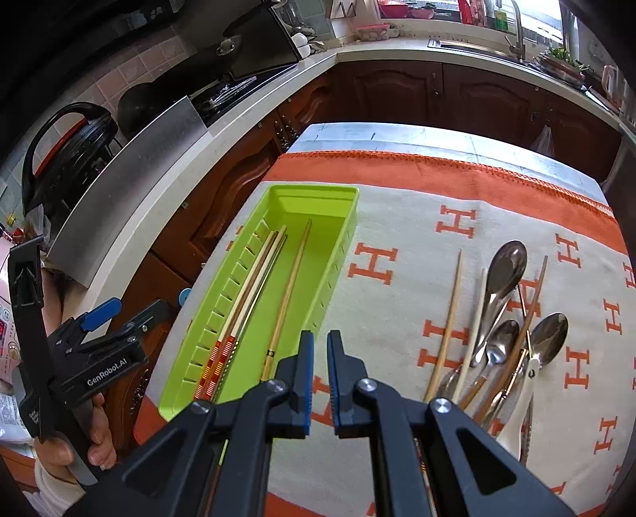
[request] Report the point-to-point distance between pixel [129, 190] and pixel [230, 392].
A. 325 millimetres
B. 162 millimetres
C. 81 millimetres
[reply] A
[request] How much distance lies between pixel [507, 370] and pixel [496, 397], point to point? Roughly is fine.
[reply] 25 millimetres
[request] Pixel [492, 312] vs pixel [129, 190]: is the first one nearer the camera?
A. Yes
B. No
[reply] A
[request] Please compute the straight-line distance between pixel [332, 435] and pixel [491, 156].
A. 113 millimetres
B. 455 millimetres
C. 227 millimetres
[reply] B
